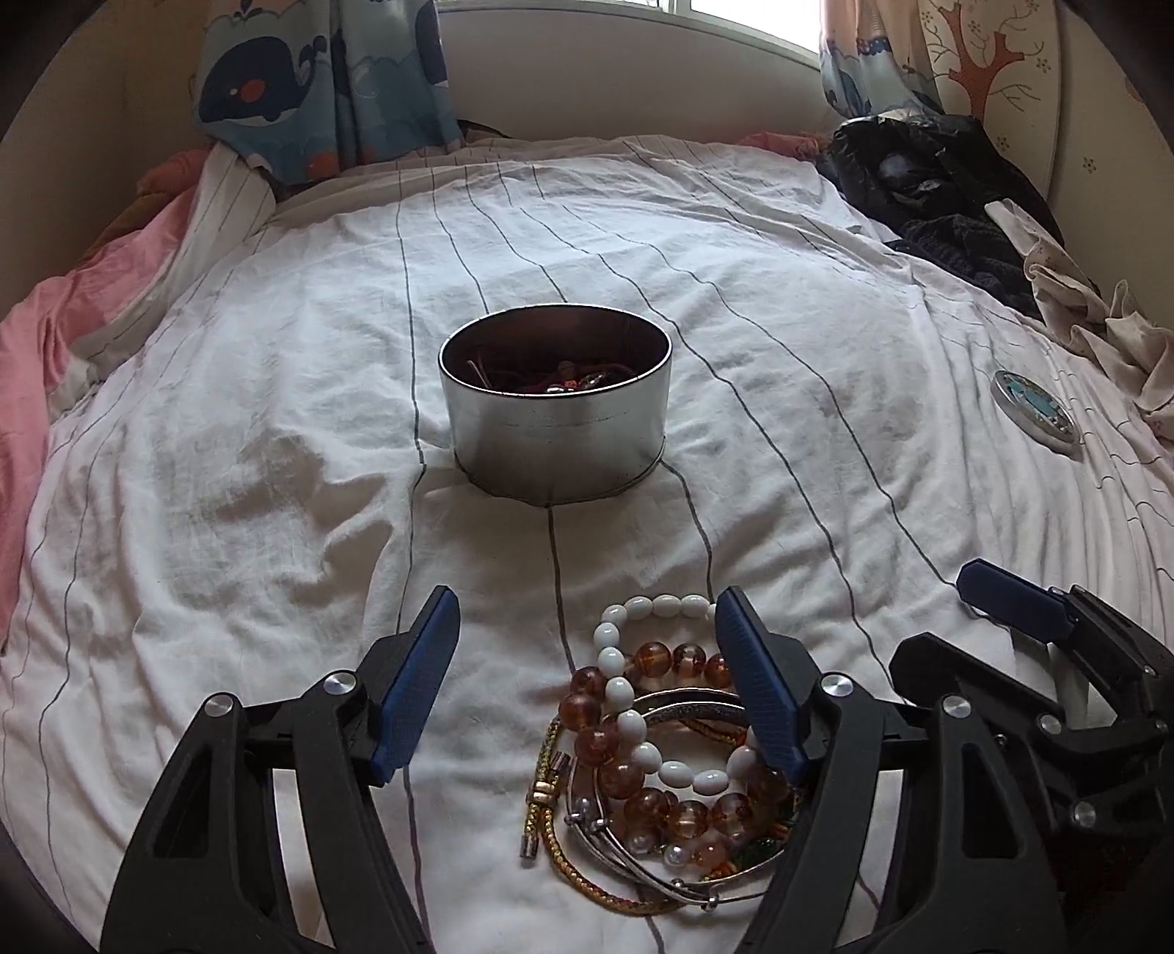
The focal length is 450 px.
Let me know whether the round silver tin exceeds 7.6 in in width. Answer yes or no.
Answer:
no
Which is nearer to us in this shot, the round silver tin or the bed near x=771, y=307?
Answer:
round silver tin
